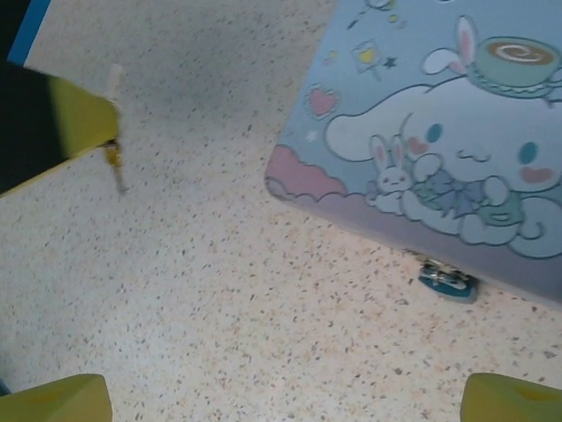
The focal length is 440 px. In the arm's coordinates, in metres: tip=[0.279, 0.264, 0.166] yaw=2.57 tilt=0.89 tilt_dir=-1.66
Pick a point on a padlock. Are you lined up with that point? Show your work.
Padlock: pixel (447, 281)
Spot straight below the gripper: (437, 378)
Gap right in the picture ≈ 0.018 m
Gap up in the picture ≈ 0.041 m
Picture right, in the arm's axes = (cos(yaw), sin(yaw)) = (cos(2.57), sin(2.57)) = (-0.841, 0.541)
Picture up, in the arm's axes = (-sin(yaw), cos(yaw)) = (-0.541, -0.841)
Move = gap right × picture right + gap up × picture up = 0.018 × (-0.841, 0.541) + 0.041 × (-0.541, -0.841) = (-0.037, -0.025) m
Target = tip + move = (0.279, 0.264) + (-0.037, -0.025) = (0.242, 0.239) m
Length of the move = √((-0.037)² + (-0.025)²) = 0.045 m
Lined up (within 0.02 m)? 0.045 ≥ 0.02, so no
